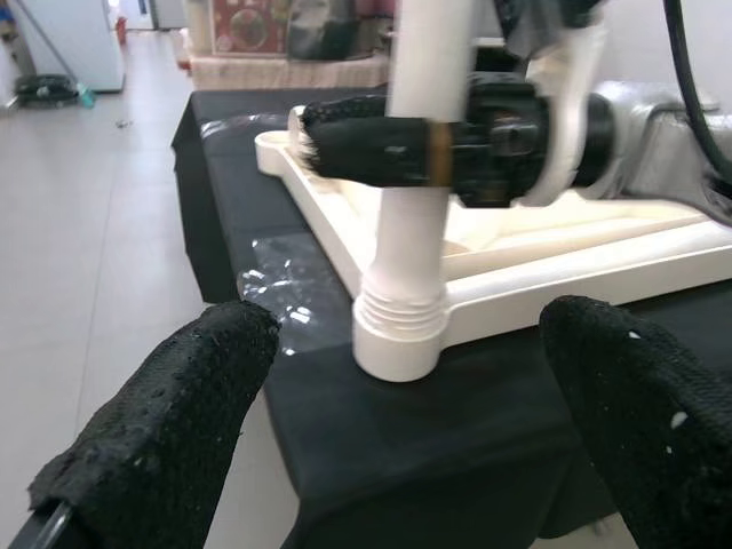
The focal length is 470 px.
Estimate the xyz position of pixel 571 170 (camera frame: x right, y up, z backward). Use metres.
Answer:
(0.091, 0.048, -0.209)

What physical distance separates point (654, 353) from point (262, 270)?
347 millimetres

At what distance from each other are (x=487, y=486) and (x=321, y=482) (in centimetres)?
10.5

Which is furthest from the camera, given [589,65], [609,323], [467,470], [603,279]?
[603,279]

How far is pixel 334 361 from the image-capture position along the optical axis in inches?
12.22

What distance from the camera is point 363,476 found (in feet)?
0.832

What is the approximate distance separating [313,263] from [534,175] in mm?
229

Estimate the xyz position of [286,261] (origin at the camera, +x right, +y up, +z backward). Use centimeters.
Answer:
(-7.2, 1.3, -40.3)

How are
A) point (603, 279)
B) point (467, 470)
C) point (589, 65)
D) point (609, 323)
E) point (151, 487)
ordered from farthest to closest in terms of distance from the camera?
point (603, 279), point (467, 470), point (589, 65), point (609, 323), point (151, 487)

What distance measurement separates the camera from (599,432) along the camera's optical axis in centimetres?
8.1

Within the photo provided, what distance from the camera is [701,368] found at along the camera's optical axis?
69 mm

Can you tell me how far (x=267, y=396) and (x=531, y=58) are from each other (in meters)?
0.234

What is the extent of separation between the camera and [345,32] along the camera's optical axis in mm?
1112

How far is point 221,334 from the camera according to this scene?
8.4 cm

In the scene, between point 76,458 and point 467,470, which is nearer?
point 76,458

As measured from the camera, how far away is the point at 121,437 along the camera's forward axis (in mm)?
60

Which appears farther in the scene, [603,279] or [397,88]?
[603,279]

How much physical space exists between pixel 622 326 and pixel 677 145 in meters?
0.175

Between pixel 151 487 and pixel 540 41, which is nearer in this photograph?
pixel 151 487

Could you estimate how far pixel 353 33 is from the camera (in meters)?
1.123

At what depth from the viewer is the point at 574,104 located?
19.9cm

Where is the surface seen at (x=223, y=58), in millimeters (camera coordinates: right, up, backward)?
(-339, 506, -1073)

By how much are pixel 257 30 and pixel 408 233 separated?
104.0 centimetres
